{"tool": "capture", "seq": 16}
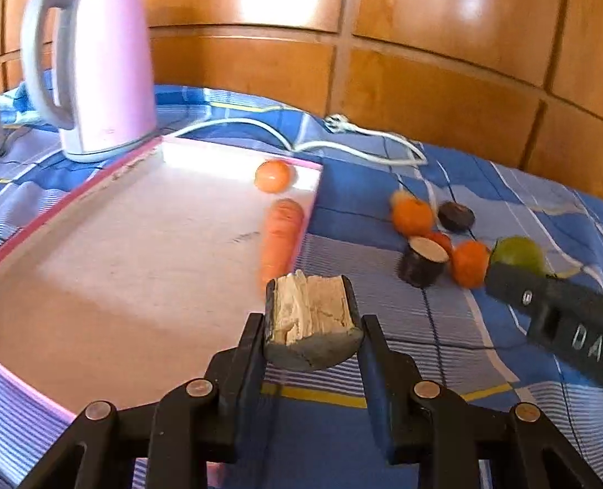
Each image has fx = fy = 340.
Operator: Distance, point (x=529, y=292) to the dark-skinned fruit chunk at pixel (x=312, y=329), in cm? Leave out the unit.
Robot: 10.1
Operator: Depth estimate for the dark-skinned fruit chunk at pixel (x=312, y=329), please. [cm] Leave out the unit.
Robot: 9.8
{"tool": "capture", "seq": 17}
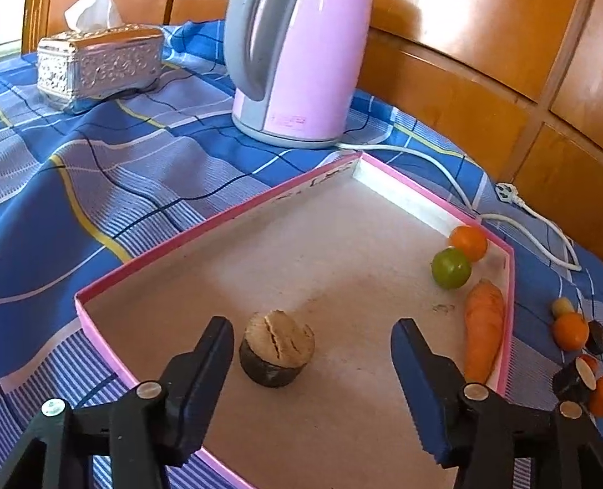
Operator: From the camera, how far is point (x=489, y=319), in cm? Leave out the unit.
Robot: 19.9
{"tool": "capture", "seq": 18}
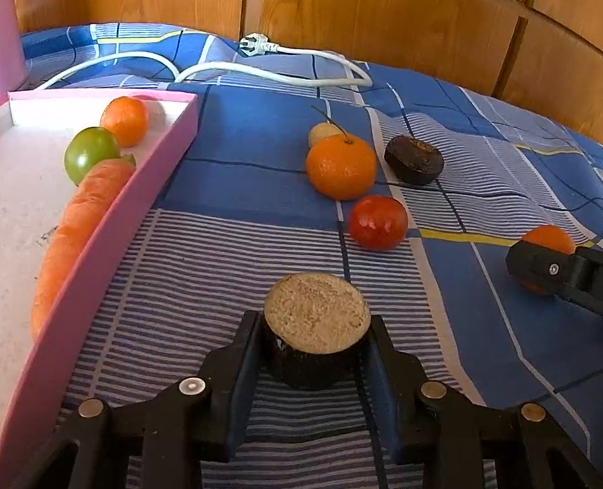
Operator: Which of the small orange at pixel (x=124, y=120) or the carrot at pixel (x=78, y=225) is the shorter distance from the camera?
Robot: carrot
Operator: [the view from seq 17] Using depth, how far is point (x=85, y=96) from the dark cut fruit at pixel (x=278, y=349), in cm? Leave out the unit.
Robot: 40.4
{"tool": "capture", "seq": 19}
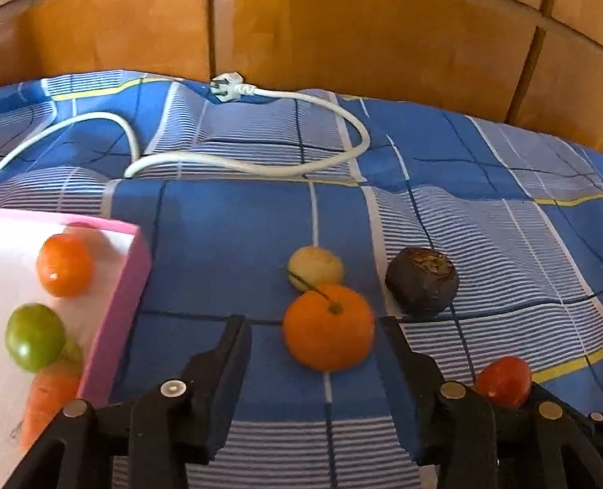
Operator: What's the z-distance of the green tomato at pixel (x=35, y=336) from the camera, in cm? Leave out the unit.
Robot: 11.1
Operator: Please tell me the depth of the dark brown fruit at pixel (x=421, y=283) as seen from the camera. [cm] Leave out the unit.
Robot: 16.7
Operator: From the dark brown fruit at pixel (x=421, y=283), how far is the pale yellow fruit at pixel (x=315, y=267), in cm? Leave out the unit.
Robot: 5.5
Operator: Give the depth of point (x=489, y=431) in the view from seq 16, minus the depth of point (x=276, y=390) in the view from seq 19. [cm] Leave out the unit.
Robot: -7.8
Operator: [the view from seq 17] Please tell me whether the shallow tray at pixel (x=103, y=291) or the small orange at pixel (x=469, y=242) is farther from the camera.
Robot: small orange
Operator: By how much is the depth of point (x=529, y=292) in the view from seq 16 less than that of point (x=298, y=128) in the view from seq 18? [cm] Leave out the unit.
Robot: 11.0
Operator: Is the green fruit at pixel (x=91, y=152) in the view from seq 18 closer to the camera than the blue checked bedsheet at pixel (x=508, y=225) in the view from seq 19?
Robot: yes
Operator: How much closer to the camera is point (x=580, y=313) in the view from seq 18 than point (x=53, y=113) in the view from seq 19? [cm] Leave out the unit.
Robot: 14.9
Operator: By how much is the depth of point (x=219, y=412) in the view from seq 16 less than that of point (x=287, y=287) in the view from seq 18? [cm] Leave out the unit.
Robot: 3.7
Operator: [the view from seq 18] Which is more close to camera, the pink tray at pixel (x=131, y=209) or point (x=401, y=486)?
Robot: point (x=401, y=486)
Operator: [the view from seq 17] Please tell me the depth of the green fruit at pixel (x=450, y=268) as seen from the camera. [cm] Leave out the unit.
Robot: 25.0
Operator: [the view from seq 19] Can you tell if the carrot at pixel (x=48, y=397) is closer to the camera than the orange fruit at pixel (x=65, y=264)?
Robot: yes
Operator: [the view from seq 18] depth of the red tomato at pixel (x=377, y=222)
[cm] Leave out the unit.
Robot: 15.5
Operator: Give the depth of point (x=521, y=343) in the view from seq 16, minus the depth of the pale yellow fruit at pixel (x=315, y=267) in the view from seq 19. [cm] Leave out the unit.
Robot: 3.4
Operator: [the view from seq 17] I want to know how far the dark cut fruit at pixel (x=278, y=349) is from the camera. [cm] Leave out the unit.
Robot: 14.4
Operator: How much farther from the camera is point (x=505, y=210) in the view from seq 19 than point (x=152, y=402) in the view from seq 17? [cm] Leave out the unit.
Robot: 17.2
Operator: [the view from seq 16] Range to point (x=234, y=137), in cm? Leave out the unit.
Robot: 43.2
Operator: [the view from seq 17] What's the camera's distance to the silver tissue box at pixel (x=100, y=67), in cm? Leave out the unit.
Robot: 33.8
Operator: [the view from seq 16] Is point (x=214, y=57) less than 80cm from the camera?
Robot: yes
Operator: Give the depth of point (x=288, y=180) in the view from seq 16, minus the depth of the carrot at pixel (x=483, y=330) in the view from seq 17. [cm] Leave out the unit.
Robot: 13.0
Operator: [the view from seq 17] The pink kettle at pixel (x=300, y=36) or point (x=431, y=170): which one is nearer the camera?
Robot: pink kettle at pixel (x=300, y=36)
